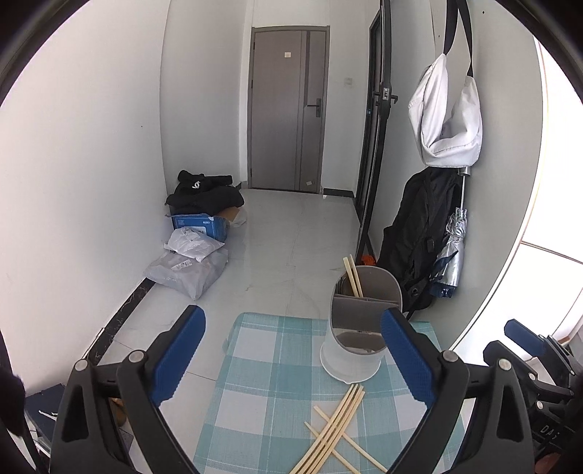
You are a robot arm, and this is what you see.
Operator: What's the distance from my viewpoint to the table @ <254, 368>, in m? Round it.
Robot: 0.4 meters
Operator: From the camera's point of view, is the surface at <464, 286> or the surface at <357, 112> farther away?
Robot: the surface at <357, 112>
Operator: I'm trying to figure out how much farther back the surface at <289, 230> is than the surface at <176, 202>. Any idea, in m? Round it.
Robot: 0.6 meters
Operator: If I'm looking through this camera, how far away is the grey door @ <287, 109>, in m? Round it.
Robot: 2.1 meters
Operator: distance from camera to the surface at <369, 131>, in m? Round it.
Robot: 1.8 meters
